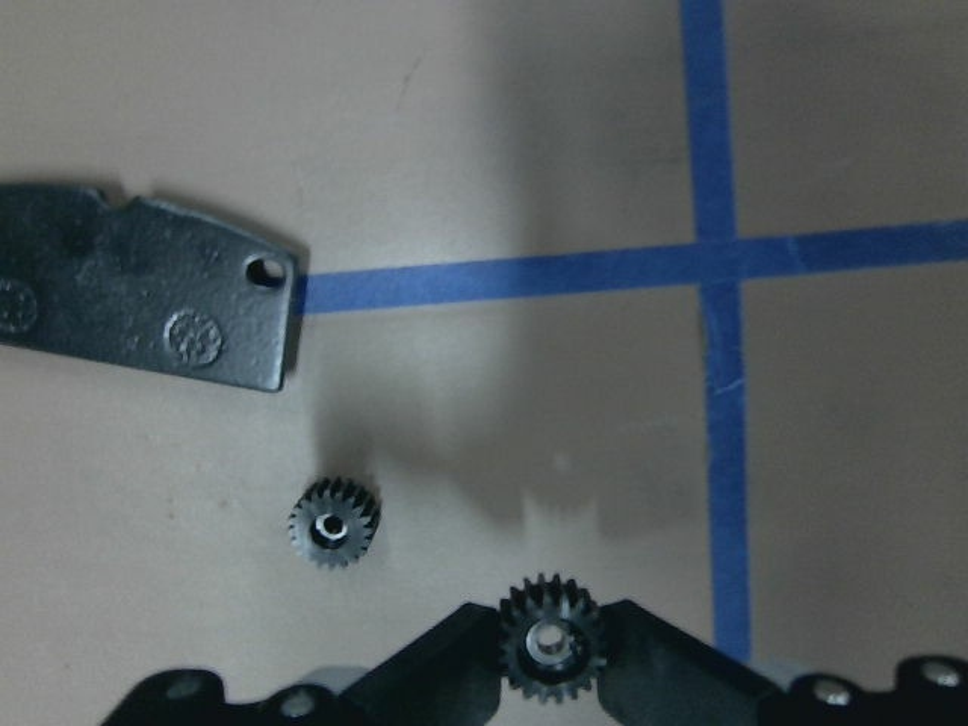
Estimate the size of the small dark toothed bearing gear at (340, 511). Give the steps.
Actual size: about 2.2 cm
Opposite edges: (310, 559), (358, 486)
Size in pixels = sqrt((358 - 310)^2 + (559 - 486)^2) = 87 px
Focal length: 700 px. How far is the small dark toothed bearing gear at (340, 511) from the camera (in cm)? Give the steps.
Depth = focal length * actual size / size in pixels = 700 * 2.2 / 87 = 17.7 cm
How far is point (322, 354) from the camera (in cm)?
18.1
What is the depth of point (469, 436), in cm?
18.4
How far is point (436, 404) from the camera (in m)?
0.18
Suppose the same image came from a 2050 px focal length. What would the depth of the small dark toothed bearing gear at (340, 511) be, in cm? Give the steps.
Depth = focal length * actual size / size in pixels = 2050 * 2.2 / 87 = 51.8 cm
